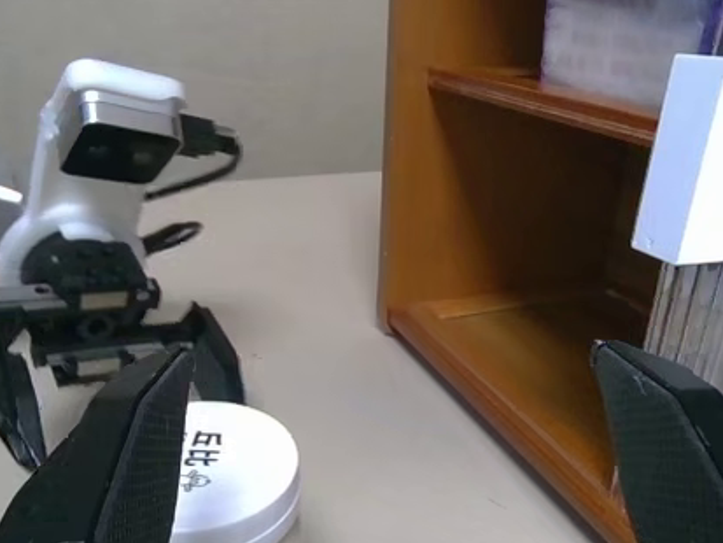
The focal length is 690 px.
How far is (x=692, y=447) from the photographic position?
7.9 cm

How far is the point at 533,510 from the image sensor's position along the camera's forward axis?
0.304m

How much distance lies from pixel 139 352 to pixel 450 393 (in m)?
0.180

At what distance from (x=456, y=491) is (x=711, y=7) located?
0.733ft

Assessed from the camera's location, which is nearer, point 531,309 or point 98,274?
point 98,274

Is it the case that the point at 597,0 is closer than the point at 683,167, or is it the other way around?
the point at 683,167

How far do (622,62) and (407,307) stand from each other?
0.186 metres

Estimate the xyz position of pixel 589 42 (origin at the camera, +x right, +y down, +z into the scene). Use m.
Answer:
(0.100, -0.100, 0.313)

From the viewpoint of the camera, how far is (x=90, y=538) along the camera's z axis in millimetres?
65

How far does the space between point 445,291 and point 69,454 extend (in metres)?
0.368

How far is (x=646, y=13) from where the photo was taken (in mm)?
286

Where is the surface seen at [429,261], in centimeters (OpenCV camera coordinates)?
(4.1, -0.6, 42.2)

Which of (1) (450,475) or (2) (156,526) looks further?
(1) (450,475)

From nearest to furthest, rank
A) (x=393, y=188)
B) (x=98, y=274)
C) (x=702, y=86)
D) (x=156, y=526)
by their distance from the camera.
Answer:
(x=156, y=526) → (x=702, y=86) → (x=98, y=274) → (x=393, y=188)

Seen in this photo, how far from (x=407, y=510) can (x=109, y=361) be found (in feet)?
0.476

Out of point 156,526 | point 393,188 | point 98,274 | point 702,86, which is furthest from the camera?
point 393,188

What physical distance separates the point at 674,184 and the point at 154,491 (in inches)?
6.85

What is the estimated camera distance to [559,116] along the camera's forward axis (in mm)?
290

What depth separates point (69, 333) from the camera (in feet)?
0.906

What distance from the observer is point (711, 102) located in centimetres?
19.1

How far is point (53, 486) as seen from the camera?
71 millimetres

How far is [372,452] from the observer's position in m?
0.338

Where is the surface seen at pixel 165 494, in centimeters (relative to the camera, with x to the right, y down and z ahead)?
(-2.6, 3.0, 8.9)
